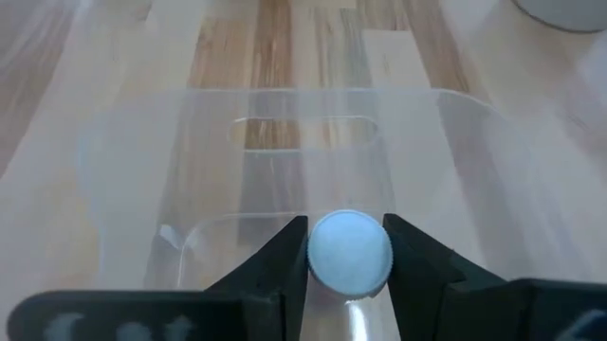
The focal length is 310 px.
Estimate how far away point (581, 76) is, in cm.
24.9
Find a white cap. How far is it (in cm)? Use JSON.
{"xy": [348, 242], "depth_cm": 9.2}
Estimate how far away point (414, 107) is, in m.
0.22
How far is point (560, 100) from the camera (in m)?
0.23
